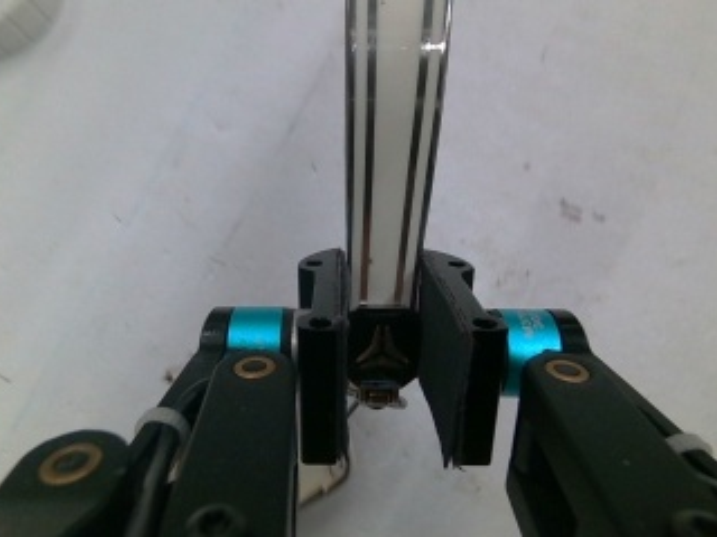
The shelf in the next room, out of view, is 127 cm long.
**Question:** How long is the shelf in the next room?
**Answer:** 127 cm

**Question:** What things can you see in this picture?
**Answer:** Gripper jaws, a striped strip-like object, a pale surface

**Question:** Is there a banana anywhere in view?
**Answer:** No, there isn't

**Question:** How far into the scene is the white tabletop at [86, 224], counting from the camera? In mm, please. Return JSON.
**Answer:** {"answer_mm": 165}

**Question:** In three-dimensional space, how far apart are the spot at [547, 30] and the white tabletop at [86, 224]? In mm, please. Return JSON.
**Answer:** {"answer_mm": 180}

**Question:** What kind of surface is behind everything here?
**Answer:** It is a plain whitish surface with a few dark smudges and specks.

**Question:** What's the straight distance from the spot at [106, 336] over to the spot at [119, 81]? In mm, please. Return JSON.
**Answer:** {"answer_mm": 93}

